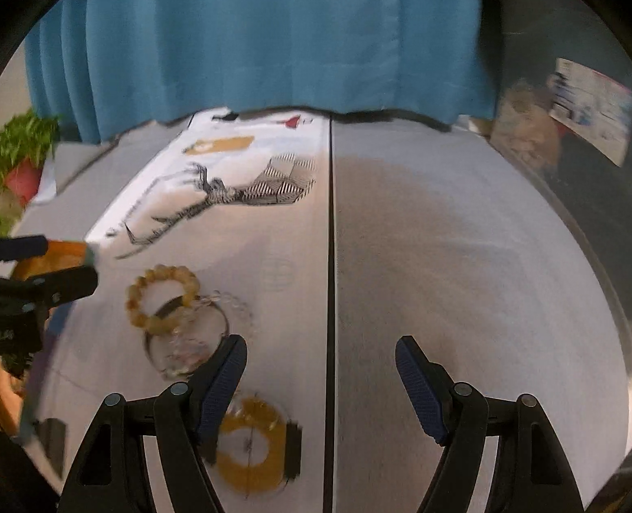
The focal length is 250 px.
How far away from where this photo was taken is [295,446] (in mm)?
104

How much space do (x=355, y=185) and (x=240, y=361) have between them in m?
0.221

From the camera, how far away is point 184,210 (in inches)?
9.55

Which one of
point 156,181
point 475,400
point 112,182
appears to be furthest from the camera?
point 112,182

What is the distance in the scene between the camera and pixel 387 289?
17.4 centimetres

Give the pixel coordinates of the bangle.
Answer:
(187, 341)

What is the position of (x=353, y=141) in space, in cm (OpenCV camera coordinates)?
(5.7, -17.8, 35.6)

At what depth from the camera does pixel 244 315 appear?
160mm

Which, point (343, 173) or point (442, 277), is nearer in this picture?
point (442, 277)

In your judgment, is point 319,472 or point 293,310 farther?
point 293,310

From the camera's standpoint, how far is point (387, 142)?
1.181 feet

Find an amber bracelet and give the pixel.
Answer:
(156, 325)

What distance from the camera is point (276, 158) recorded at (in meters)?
0.315

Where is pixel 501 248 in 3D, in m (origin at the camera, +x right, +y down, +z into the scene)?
(0.186, -0.010, 0.202)

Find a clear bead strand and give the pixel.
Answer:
(229, 304)

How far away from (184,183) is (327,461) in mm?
325

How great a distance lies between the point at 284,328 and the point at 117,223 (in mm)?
256

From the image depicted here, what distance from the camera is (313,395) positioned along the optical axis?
0.410 feet

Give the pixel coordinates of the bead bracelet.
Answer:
[162,300]

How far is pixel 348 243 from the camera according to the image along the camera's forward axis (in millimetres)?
205

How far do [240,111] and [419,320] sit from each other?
0.484m
